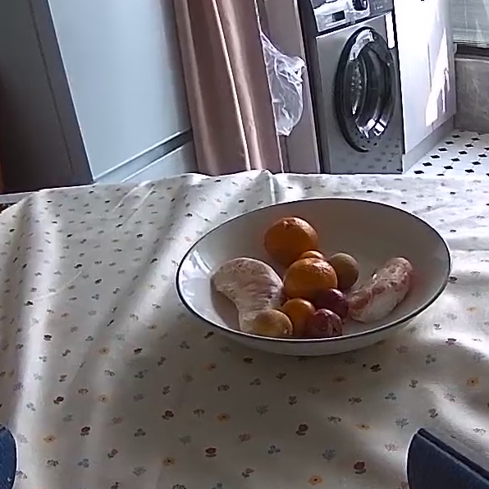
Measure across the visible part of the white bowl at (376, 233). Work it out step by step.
True size ≈ 20.1 cm
Opposite edges: (180, 297), (448, 258)
Size in the image = sqrt((448 - 180)^2 + (297 - 258)^2) = 271 px
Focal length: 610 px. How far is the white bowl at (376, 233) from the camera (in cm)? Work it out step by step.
Depth = focal length * true size / size in the image = 610 * 20.1 / 271 = 45.2 cm
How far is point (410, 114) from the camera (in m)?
2.319
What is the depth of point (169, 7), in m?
1.302
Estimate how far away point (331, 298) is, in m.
0.426
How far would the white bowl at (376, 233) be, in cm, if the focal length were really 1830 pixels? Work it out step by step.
Depth = focal length * true size / size in the image = 1830 * 20.1 / 271 = 135.7 cm
